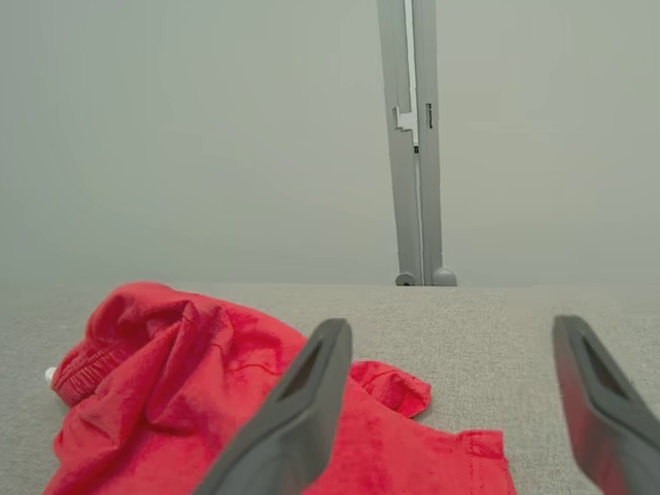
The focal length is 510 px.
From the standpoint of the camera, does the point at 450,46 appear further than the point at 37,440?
Yes

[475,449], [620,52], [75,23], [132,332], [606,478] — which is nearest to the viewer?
[606,478]

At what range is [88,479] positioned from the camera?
10.07 inches

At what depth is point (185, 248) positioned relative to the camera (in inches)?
33.34

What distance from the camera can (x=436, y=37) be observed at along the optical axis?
0.63 m

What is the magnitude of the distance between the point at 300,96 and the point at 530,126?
0.31m

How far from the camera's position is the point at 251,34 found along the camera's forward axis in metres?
0.69

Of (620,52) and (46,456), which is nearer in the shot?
(46,456)

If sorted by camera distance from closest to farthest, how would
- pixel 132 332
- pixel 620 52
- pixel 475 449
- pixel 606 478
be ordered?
pixel 606 478, pixel 475 449, pixel 132 332, pixel 620 52

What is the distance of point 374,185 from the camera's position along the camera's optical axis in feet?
2.39

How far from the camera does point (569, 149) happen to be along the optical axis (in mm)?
629

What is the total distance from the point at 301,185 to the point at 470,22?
31.4cm

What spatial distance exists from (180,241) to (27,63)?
0.31 metres

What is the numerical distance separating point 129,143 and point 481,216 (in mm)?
515

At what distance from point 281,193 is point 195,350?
0.50m

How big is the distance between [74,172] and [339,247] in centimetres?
41.0

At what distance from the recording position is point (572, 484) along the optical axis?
0.770ft

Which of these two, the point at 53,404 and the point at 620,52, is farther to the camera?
the point at 620,52

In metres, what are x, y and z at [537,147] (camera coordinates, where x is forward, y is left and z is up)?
(0.642, -0.272, 0.134)

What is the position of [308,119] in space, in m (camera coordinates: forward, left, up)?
(0.716, 0.026, 0.171)

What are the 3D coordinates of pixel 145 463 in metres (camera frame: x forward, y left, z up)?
(0.262, 0.090, -0.107)

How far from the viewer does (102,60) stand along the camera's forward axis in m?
0.76

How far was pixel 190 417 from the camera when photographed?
271 millimetres
